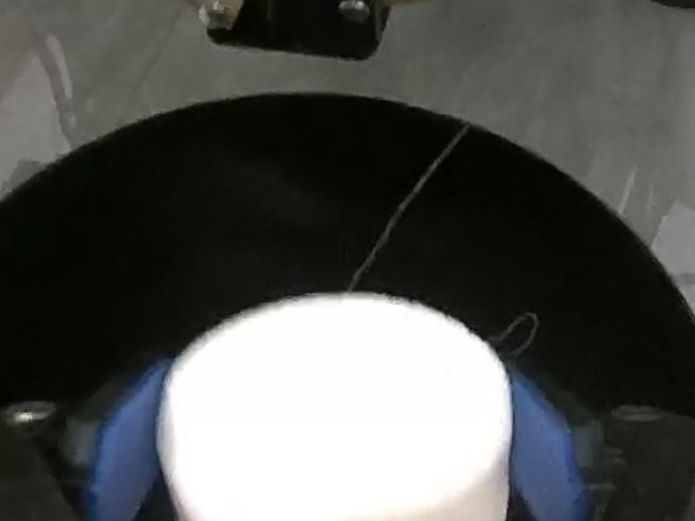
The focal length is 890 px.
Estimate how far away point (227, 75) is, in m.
0.664
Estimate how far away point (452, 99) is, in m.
0.648
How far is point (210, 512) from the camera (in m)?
0.109
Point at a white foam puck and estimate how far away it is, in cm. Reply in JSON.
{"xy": [332, 435], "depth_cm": 11.3}
